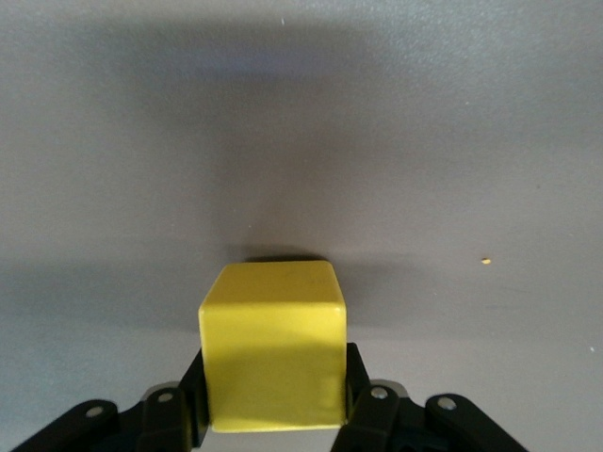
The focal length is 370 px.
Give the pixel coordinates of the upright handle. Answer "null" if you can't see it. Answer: null
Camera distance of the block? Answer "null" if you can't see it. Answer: 12.5 cm.
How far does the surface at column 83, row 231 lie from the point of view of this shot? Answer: 17.1 cm.
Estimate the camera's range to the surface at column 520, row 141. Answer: 14.2 cm.
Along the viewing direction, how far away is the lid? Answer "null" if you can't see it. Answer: null
